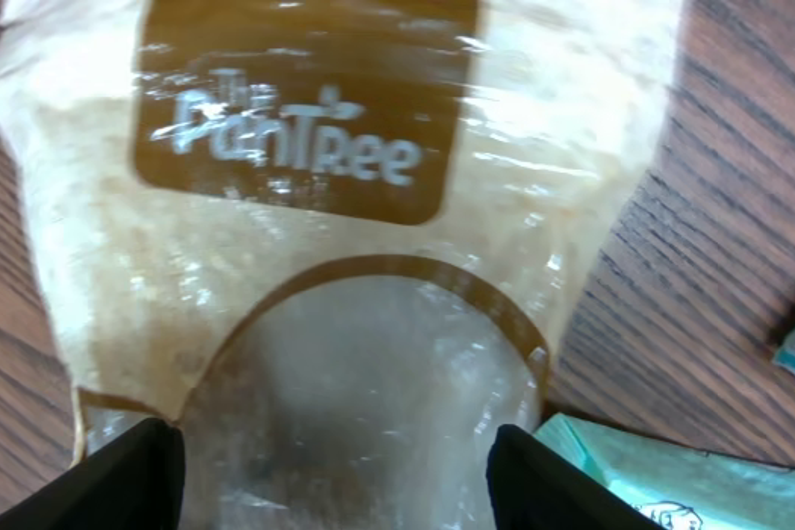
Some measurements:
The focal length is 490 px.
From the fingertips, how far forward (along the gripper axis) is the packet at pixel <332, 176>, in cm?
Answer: 5.2 centimetres.
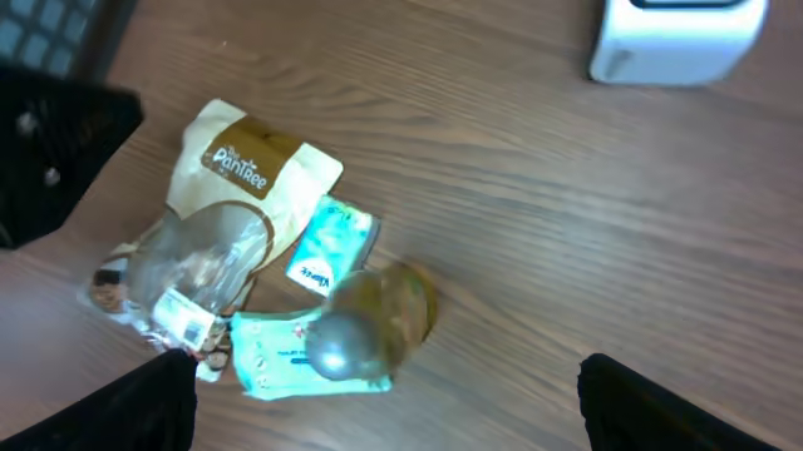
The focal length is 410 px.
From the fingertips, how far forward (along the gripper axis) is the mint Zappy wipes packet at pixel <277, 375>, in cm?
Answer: 18.1 centimetres.
